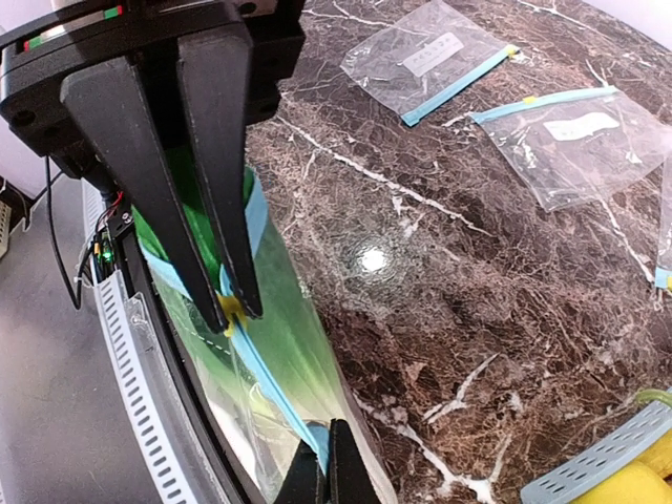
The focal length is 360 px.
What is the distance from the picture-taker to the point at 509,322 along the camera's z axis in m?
0.242

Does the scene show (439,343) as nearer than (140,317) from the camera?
Yes

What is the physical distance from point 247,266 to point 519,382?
0.732ft

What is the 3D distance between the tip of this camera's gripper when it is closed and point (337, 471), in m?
0.028

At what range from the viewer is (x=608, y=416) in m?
0.186

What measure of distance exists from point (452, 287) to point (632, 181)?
212 millimetres

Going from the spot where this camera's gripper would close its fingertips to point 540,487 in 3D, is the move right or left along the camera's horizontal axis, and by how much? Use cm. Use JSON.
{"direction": "right", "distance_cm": 13.2}

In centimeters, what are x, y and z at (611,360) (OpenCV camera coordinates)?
(21.4, 8.1, 20.2)

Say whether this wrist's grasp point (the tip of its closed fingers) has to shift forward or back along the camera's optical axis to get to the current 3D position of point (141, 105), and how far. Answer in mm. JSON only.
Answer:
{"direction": "back", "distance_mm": 20}

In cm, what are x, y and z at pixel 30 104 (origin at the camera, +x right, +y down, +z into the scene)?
(-7.9, -4.0, 6.8)

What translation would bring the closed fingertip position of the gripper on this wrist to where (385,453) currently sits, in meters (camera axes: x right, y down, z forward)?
(0.042, 0.091, 0.134)

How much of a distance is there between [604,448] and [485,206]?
21.3 cm

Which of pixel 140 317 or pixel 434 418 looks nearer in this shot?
pixel 434 418

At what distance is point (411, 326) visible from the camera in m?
0.264

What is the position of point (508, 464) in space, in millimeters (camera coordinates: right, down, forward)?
(127, 147, 198)

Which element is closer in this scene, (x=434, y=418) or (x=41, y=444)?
(x=434, y=418)

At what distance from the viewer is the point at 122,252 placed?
39.6cm

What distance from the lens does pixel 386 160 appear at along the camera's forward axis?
33.8cm

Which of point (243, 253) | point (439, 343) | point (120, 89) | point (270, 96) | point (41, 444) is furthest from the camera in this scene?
point (41, 444)

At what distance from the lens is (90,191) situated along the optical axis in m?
0.481

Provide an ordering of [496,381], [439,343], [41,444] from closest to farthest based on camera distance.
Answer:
[496,381] < [439,343] < [41,444]

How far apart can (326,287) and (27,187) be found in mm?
653

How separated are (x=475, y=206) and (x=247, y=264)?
251mm

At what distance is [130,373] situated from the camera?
12.37 inches

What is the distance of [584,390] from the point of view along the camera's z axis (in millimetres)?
201

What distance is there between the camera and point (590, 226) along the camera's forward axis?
24.9 centimetres

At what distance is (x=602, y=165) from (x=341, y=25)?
1.367 feet
